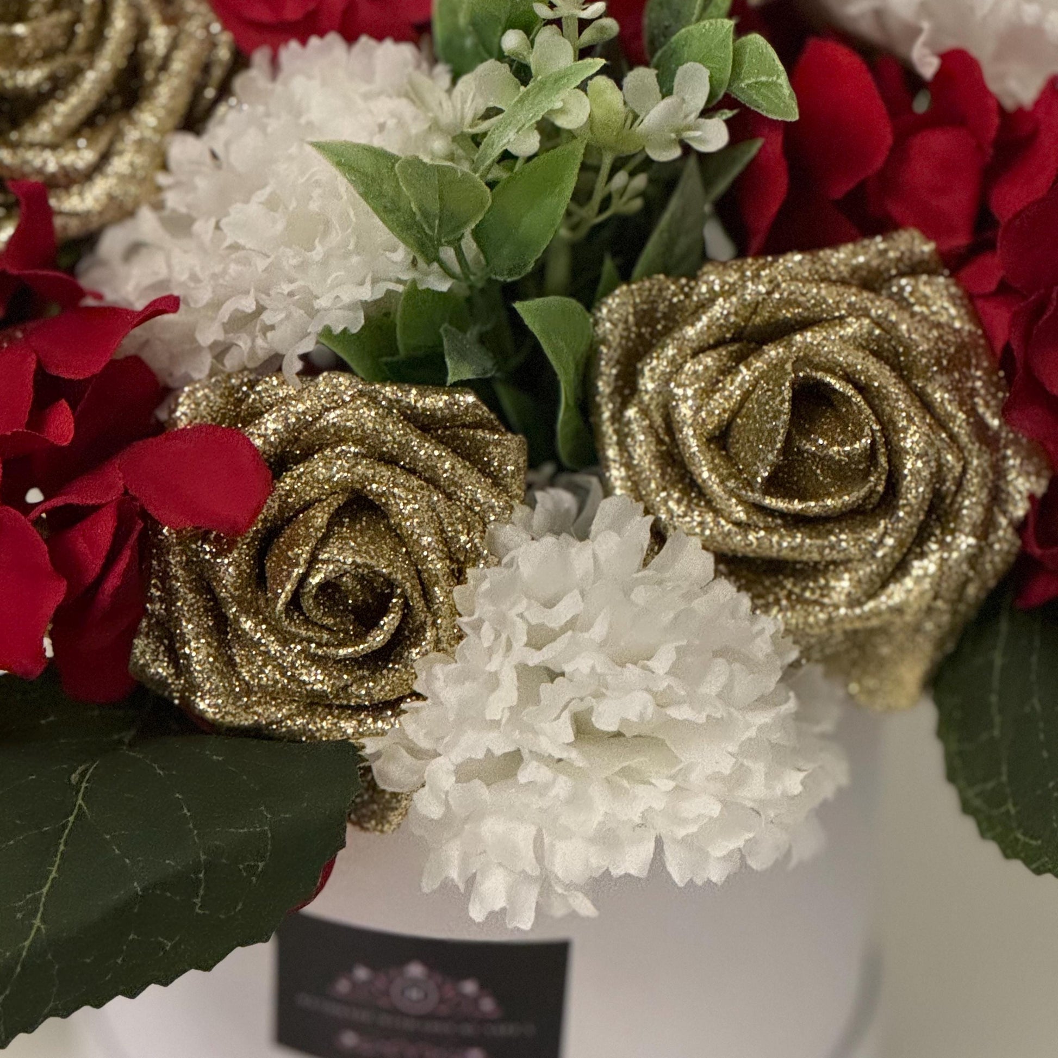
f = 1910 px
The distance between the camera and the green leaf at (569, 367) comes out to 0.331 m.
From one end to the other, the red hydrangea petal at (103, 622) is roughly 0.033 m.
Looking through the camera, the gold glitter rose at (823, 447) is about 0.330 m away.
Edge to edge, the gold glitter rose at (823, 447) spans 0.079 m.
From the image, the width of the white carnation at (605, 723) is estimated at 0.077 m.
